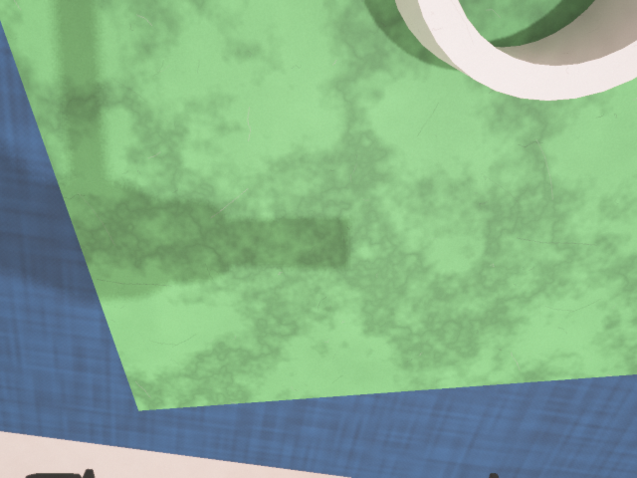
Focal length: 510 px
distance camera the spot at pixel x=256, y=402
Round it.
29 cm

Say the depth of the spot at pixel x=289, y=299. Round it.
26 cm

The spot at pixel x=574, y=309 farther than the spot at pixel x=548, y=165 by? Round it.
3 cm

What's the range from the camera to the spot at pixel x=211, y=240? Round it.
24 cm

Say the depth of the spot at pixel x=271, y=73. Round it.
21 cm

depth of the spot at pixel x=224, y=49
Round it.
20 cm

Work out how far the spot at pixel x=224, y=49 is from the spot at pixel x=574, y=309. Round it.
21 cm

